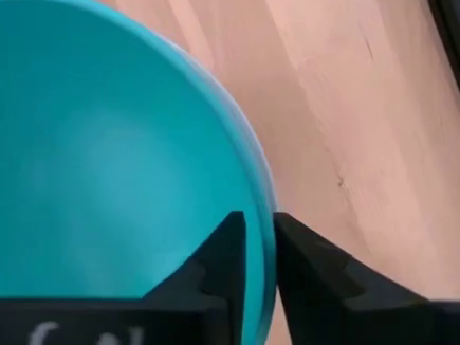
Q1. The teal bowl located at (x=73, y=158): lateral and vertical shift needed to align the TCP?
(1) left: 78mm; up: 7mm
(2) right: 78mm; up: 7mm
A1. 1

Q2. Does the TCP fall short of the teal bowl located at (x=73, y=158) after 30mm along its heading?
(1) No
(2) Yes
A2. 2

